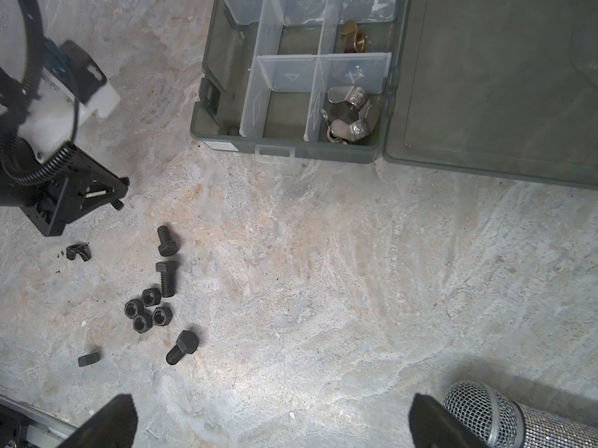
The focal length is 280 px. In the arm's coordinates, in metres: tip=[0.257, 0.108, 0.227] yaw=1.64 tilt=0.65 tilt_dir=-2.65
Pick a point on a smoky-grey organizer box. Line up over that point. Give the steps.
Smoky-grey organizer box: at (509, 75)
Spot straight below the gripper: (328, 324)
Error right in the picture ≈ 0.176 m
Error up in the picture ≈ 0.224 m
Picture right, in the arm's axes = (cos(yaw), sin(yaw)) = (cos(1.64), sin(1.64)) = (-0.069, 0.998)
Picture up, in the arm's axes = (-sin(yaw), cos(yaw)) = (-0.998, -0.069)
Move = error right × picture right + error up × picture up = 0.176 × (-0.069, 0.998) + 0.224 × (-0.998, -0.069) = (-0.236, 0.160) m
Target = tip + move = (0.257, 0.108) + (-0.236, 0.160) = (0.021, 0.268) m
Length of the move = √((-0.236)² + 0.160²) = 0.285 m
Lined up already (within 0.02 m)? 0.285 ≥ 0.02, so no
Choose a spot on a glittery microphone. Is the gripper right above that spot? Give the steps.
Glittery microphone: at (559, 444)
Spot straight below the gripper: (328, 324)
Error right in the picture ≈ 0.173 m
Error up in the picture ≈ -0.071 m
Picture right, in the arm's axes = (cos(yaw), sin(yaw)) = (cos(1.64), sin(1.64)) = (-0.069, 0.998)
Picture up, in the arm's axes = (-sin(yaw), cos(yaw)) = (-0.998, -0.069)
Move = error right × picture right + error up × picture up = 0.173 × (-0.069, 0.998) + (-0.071) × (-0.998, -0.069) = (0.059, 0.178) m
Target = tip + move = (0.257, 0.108) + (0.059, 0.178) = (0.316, 0.286) m
Length of the move = √(0.059² + 0.178²) = 0.188 m
Lined up (within 0.02 m)? 0.188 ≥ 0.02, so no
